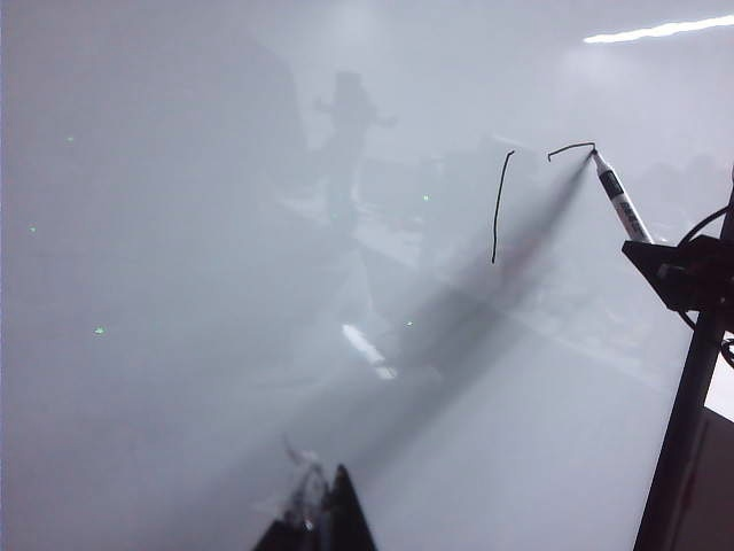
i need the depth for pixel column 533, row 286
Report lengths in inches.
Depth: 19.2 in.
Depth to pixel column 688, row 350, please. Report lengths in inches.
Roughly 25.1 in.
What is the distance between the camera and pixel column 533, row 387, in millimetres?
Somewhere near 529 mm.
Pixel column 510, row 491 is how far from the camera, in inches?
Somewhere near 21.8 in.
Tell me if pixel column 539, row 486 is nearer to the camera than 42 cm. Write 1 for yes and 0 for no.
0
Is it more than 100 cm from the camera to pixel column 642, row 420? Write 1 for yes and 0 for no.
0
